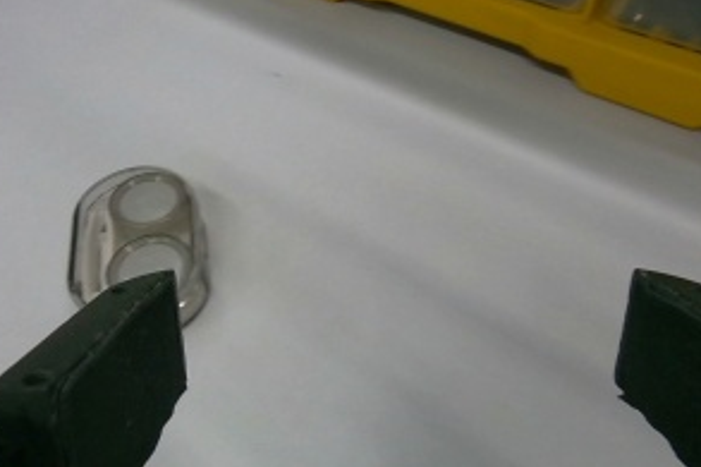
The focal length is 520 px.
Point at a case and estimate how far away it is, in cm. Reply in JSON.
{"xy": [135, 245], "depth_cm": 16.7}
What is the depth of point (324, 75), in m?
0.245
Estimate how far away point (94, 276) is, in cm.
16.1
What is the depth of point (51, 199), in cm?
20.2
